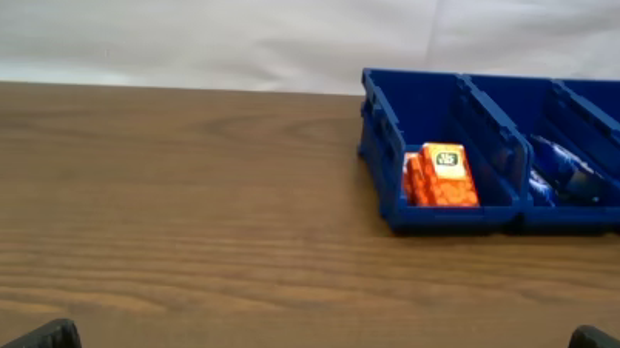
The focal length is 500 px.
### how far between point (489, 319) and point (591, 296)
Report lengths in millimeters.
88 millimeters.

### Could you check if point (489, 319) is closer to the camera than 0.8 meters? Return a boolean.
True

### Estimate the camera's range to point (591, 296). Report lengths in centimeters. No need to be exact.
36 centimeters.

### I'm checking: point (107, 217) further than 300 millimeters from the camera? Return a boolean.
True

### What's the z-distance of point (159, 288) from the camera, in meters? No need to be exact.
0.33 meters.

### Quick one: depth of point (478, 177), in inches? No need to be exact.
17 inches.

